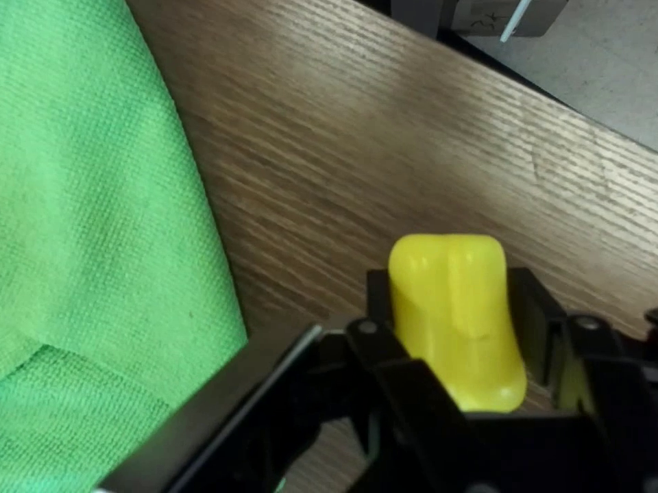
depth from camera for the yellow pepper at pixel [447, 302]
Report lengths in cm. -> around 15.0 cm
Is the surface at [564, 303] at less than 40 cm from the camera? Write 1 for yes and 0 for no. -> 1
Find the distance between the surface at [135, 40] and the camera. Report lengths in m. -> around 0.188 m
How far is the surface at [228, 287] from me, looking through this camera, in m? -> around 0.189 m
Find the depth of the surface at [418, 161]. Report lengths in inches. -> around 7.4 in
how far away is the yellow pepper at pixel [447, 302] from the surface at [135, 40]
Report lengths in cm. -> around 14.4 cm
